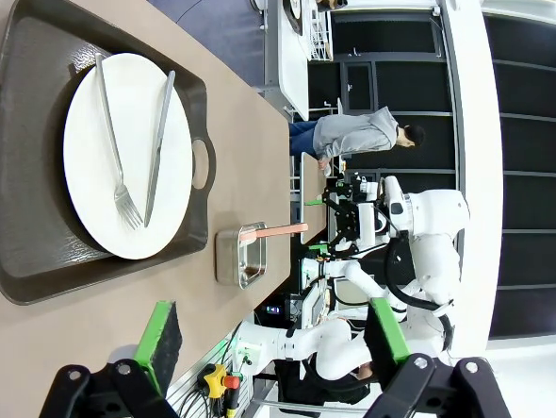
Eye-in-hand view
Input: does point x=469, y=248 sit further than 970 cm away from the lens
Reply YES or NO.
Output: NO.
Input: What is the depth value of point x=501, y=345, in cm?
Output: ~381.2 cm.
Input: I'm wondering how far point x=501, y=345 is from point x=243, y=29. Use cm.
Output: ~507.7 cm.
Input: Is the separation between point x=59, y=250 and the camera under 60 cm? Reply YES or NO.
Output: YES.
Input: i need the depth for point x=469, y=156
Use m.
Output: ~3.942 m.
